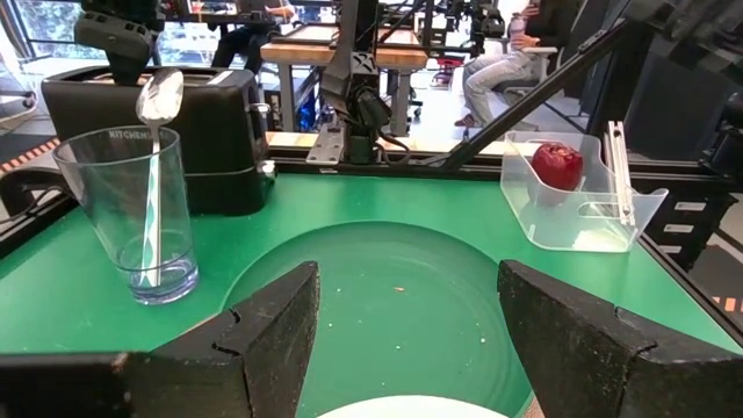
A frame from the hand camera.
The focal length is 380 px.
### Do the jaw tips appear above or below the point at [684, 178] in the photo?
below

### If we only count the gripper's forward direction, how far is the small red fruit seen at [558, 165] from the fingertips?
37.2cm

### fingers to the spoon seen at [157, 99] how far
32.6cm

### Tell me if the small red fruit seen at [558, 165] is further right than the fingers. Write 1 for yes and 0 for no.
1

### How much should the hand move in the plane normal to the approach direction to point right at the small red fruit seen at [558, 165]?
right 22.2cm / down 5.0cm

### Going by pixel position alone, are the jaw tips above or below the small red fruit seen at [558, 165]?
below

